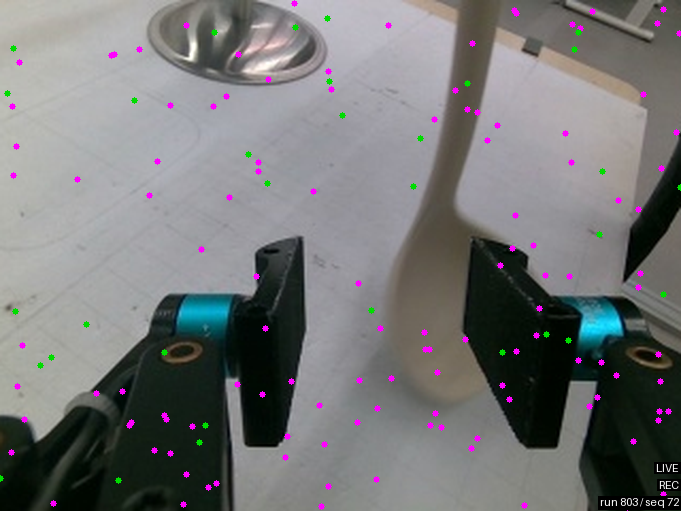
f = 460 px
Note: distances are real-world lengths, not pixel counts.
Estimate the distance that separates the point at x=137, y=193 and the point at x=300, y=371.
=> 5.6 inches
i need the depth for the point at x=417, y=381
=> 8.7 inches
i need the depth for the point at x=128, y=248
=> 9.4 inches
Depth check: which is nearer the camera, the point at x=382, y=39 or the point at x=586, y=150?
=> the point at x=586, y=150
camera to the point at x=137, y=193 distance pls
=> 10.4 inches
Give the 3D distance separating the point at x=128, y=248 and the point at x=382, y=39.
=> 12.9 inches
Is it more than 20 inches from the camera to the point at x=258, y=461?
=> no
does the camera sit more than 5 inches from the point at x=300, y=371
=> yes
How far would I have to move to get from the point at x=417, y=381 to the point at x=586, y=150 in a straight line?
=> 11.0 inches
